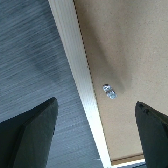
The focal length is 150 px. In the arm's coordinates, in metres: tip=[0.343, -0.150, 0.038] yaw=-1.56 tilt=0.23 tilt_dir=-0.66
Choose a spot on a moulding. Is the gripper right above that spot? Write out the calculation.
Moulding: pixel (84, 77)
Going straight down, the gripper lands at: (94, 93)
Error right in the picture ≈ -0.009 m
Error up in the picture ≈ 0.023 m
Picture right, in the arm's axes = (cos(yaw), sin(yaw)) = (cos(-1.56), sin(-1.56)) = (0.011, -1.000)
Picture up, in the arm's axes = (-sin(yaw), cos(yaw)) = (1.000, 0.011)
Move = error right × picture right + error up × picture up = -0.009 × (0.011, -1.000) + 0.023 × (1.000, 0.011) = (0.023, 0.009) m
Goal = tip + move = (0.343, -0.150) + (0.023, 0.009) = (0.366, -0.141) m
Distance to move = √(0.023² + 0.009²) = 0.025 m
Lined up (within 0.02 m)? 0.025 ≥ 0.02, so no
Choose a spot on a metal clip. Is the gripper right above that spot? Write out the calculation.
Metal clip: pixel (110, 91)
Going straight down, the gripper lands at: (94, 93)
Error right in the picture ≈ 0.020 m
Error up in the picture ≈ -0.008 m
Picture right, in the arm's axes = (cos(yaw), sin(yaw)) = (cos(-1.56), sin(-1.56)) = (0.011, -1.000)
Picture up, in the arm's axes = (-sin(yaw), cos(yaw)) = (1.000, 0.011)
Move = error right × picture right + error up × picture up = 0.020 × (0.011, -1.000) + (-0.008) × (1.000, 0.011) = (-0.008, -0.020) m
Goal = tip + move = (0.343, -0.150) + (-0.008, -0.020) = (0.335, -0.170) m
Distance to move = √((-0.008)² + (-0.020)²) = 0.022 m
Lined up (within 0.02 m)? 0.022 ≥ 0.02, so no
